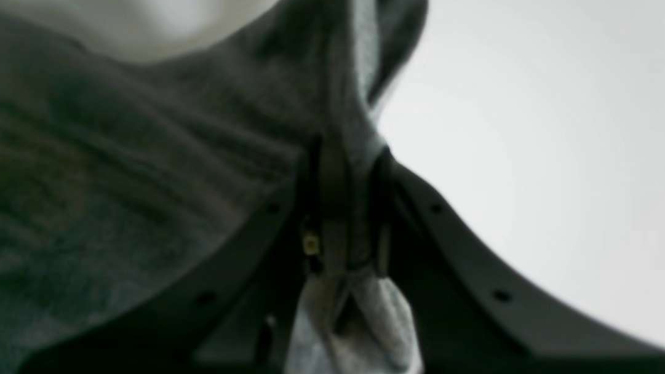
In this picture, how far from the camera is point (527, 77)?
Its depth is about 21.9 cm.

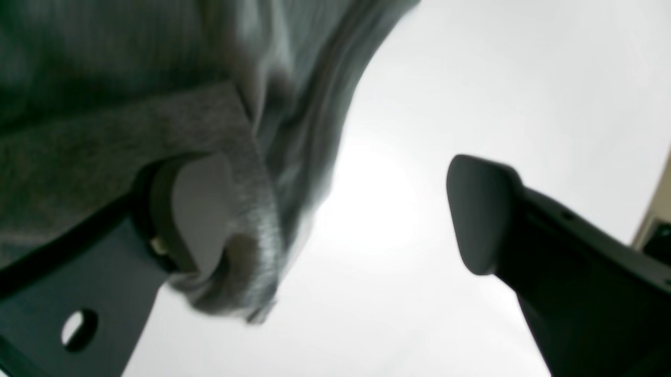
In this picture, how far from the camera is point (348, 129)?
Its depth is about 18.6 cm.

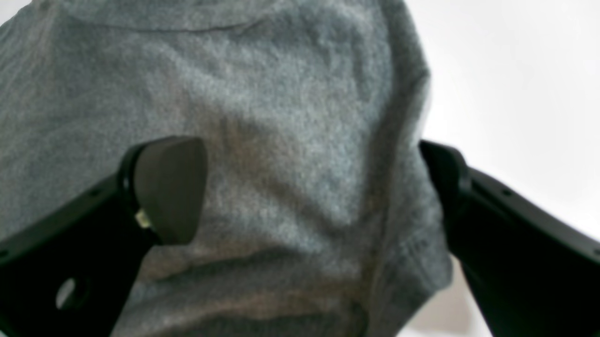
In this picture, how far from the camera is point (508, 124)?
Its depth is about 11.6 cm.

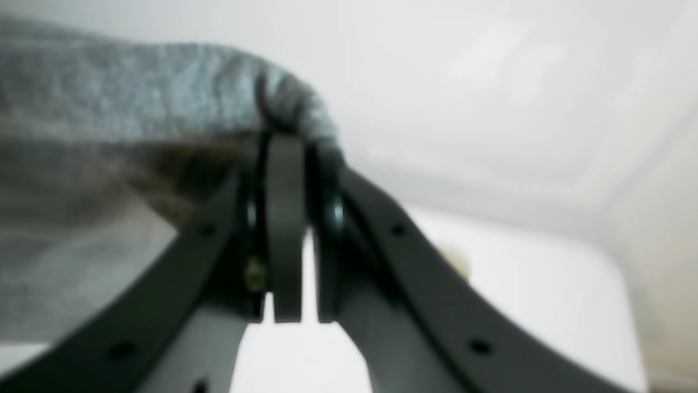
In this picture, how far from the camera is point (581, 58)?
Its depth is about 51.1 cm.

